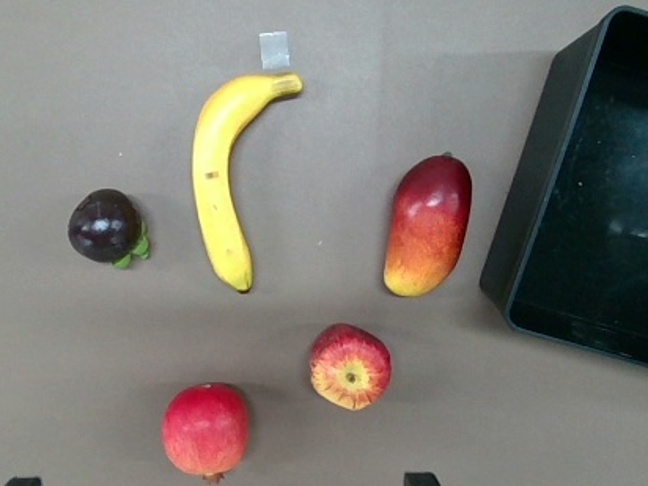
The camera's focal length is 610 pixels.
If a robot misplaced the banana onto the apple's location, which direction in the image fixes it, left or right?
a. left b. right
-> a
Is the apple's center x pixel coordinate greater than the banana's?
a. yes b. no
-> a
